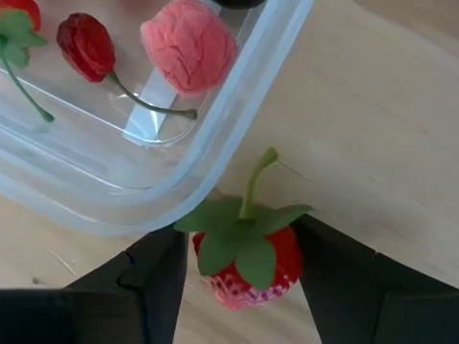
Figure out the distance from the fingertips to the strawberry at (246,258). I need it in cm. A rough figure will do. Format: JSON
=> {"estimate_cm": 2}
